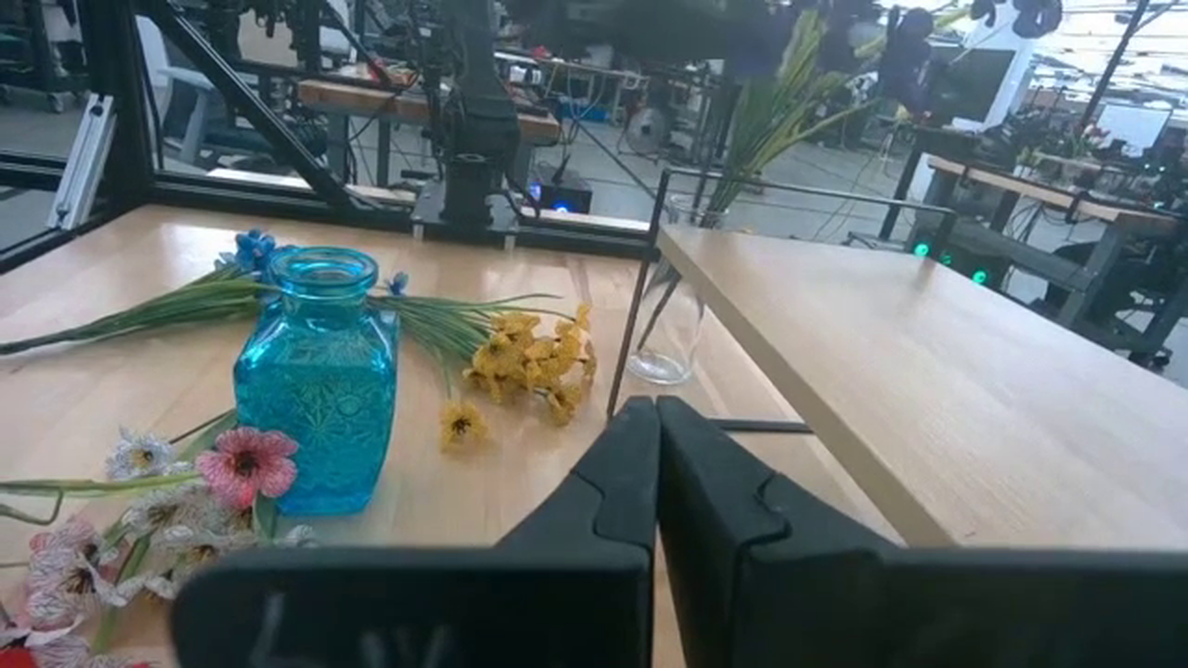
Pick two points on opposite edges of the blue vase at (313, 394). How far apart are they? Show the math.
True size ≈ 12.9 cm
Edge pixels: (308, 512), (321, 247)
Size in pixels = √((321 − 308)² + (512 − 247)²) = 265 px
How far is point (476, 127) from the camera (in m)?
0.667
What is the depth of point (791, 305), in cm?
26.6
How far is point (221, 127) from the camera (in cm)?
202.0
